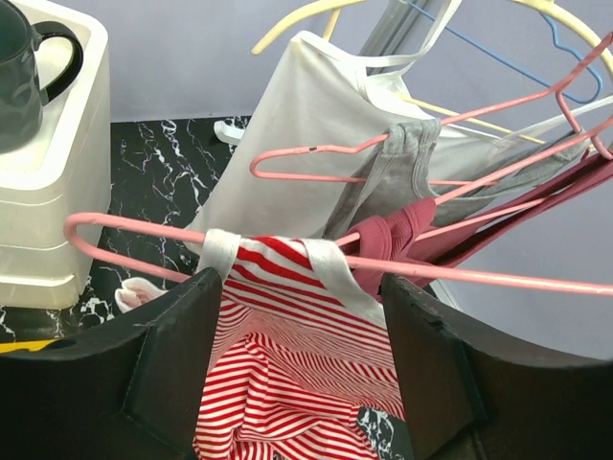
The separation between the fingertips and the grey cloth at (395, 172) measures 17 cm.
